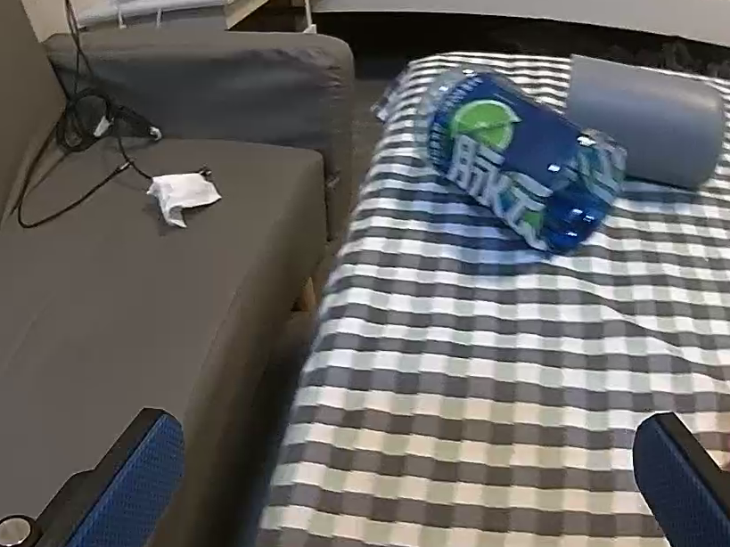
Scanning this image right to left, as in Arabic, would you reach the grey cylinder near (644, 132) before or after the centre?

Before

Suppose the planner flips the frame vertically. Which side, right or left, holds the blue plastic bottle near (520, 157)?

Right

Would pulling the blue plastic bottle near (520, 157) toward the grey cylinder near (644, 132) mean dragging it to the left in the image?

No

